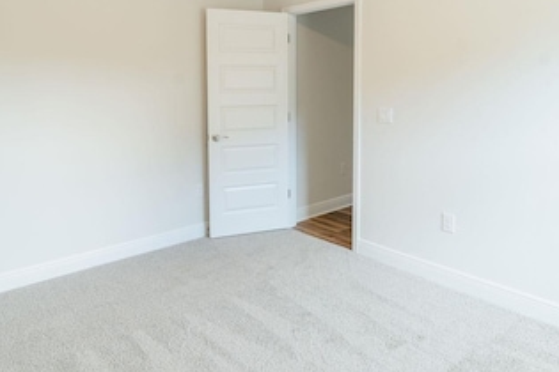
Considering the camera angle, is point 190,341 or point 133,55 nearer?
point 190,341

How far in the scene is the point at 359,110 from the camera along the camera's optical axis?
10.8 feet

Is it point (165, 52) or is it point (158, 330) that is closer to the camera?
point (158, 330)

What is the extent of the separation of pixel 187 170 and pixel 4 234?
1445mm

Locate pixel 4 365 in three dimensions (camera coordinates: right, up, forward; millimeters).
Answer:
(-1343, -842, 2150)

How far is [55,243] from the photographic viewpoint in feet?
10.00

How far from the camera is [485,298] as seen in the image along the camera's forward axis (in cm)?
285

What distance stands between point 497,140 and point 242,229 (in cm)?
227

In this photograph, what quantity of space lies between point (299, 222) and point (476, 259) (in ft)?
6.05

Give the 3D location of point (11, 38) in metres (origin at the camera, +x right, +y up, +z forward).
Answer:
(-1.78, 0.99, 2.55)

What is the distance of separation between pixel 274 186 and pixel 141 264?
4.52 ft

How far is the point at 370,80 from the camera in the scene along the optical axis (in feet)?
10.4

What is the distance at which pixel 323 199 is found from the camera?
469 cm

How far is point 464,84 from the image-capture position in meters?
2.68

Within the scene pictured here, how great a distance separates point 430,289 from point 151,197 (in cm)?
224

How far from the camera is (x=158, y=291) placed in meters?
2.89

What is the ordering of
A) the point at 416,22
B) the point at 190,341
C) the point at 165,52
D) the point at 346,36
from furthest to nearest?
the point at 346,36 > the point at 165,52 > the point at 416,22 > the point at 190,341

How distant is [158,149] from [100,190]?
0.57 metres

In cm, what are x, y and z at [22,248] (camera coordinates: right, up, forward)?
(-177, -40, 290)

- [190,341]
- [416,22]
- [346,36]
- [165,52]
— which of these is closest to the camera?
[190,341]

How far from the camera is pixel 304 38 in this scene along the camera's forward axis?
13.3ft

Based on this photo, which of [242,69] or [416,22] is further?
[242,69]

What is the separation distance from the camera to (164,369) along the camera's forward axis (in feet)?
7.04
